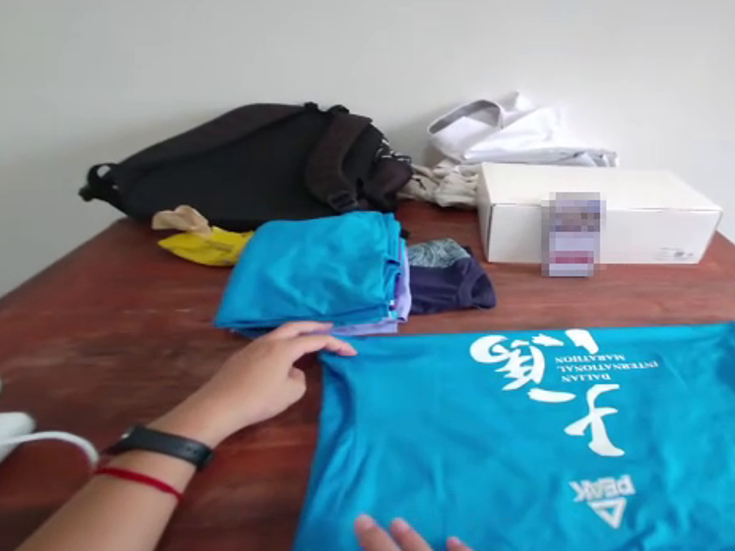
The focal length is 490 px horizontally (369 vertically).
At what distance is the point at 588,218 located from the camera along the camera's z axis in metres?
0.610

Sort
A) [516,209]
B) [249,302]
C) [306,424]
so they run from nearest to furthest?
1. [306,424]
2. [249,302]
3. [516,209]

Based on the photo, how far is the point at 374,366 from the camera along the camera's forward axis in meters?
0.523

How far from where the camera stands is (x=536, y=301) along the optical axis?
1.975 ft

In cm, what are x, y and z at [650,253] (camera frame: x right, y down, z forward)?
(39.8, -3.9, 62.5)

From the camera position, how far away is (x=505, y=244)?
0.672m

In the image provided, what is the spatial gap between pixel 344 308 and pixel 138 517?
0.831ft

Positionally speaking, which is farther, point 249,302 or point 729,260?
point 729,260

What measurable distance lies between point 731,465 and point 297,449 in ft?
1.194

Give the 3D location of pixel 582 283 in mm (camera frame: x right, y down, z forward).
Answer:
(293, 17, 635)

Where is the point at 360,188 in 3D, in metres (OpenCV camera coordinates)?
(-0.006, -0.168, 0.745)

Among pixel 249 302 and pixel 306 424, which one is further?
pixel 249 302

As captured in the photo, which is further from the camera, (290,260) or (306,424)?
(290,260)

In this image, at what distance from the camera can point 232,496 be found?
1.405 ft

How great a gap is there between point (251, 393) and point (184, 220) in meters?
0.417

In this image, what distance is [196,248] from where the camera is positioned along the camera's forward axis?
76.6 centimetres

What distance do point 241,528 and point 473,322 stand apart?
12.05 inches

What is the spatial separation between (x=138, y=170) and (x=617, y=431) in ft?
2.618

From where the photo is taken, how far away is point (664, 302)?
0.571m

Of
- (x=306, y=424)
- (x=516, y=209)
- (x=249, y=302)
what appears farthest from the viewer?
(x=516, y=209)

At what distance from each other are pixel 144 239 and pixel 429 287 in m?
0.436

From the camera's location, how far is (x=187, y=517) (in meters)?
0.419

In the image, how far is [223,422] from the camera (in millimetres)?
433
